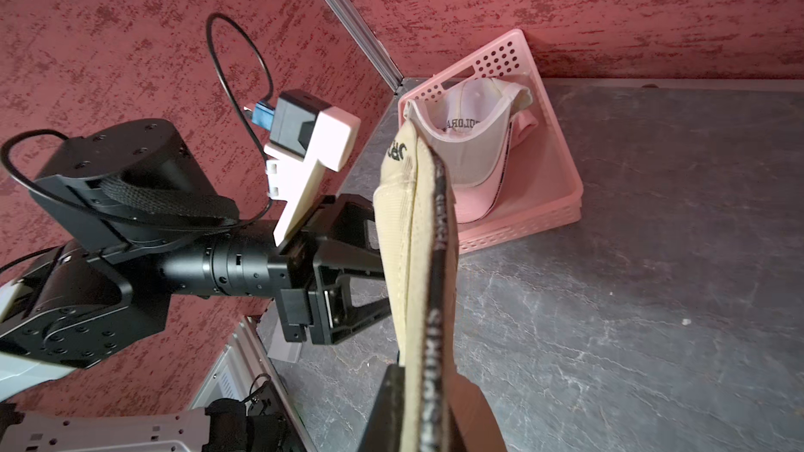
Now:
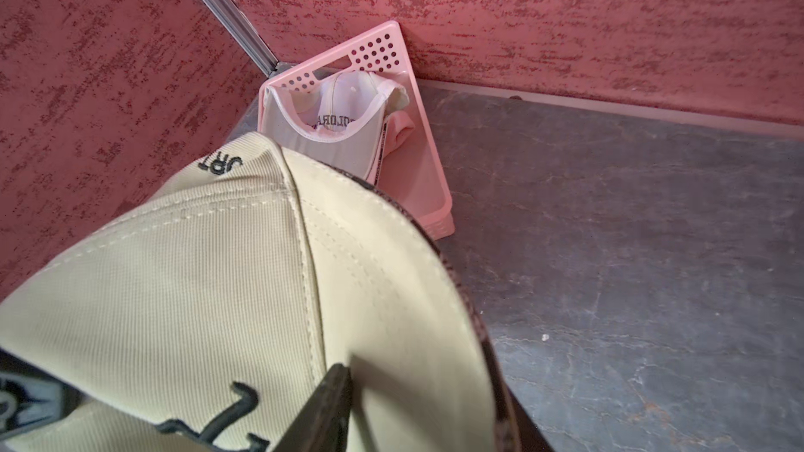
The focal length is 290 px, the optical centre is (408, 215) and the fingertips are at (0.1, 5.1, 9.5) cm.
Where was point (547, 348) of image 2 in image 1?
[688, 332]
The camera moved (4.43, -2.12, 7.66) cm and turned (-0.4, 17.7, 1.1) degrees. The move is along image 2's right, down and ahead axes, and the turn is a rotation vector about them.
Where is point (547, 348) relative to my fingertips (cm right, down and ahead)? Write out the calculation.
Match in image 1: (688, 332)
Lens distortion: small
Without the rotation = (688, 332) rotated by (0.4, -17.7, -1.1) degrees = (552, 303)
Disparity in y = 303 - 348 = -45 px
Pixels from centre = 303 - 215 = 88 px
Depth = (focal length * move down - pixels from centre * move ahead) / disparity = (290 * (-2.12) - 88 * 7.66) / (-45) = (-614.8 - 674.08) / (-45) = -1288.88 / (-45) = 28.6 cm
Right of the camera ~ 13.8 cm
Down from the camera ~ 12.3 cm
From the fingertips = (right, down, depth) - fingertips = (13.8, 12.3, 28.6) - (0.1, 5.1, 9.5) = (13.7, 7.2, 19.1) cm
Between the fingers? no
